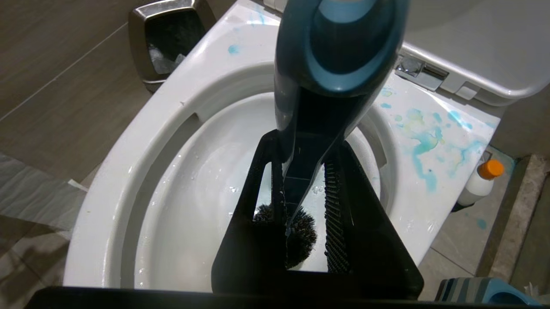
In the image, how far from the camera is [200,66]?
1.240 feet

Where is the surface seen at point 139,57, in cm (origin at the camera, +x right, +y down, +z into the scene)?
(-26.2, -18.7, 53.4)

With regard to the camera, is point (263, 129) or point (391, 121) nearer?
point (391, 121)

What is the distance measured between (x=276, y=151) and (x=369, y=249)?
0.161 feet

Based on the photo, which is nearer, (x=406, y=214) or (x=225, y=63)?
(x=406, y=214)

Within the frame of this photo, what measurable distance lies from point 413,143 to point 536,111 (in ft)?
1.739

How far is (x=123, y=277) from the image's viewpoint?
296mm

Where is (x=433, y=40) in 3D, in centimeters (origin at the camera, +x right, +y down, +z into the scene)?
(18.4, -13.3, 31.9)

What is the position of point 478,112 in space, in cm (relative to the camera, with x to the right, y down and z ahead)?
(26.1, -5.4, 35.1)

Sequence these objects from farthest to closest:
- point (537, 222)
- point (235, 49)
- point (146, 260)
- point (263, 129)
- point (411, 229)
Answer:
point (537, 222) > point (263, 129) > point (235, 49) > point (146, 260) > point (411, 229)

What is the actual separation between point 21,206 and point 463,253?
0.982m

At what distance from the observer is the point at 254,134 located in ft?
1.548

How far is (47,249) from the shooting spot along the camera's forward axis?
26.78 inches

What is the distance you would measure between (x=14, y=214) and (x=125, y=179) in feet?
1.395

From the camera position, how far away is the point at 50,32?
509 mm

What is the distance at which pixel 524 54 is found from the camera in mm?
281

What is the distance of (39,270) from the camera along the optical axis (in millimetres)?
662

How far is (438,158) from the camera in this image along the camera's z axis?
1.082ft

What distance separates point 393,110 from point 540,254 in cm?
55.3

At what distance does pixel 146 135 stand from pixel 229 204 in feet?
0.568

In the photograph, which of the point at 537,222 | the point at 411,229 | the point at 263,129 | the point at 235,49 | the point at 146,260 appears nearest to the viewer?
the point at 411,229

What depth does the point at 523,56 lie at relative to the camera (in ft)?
0.926

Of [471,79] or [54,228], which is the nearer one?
[471,79]
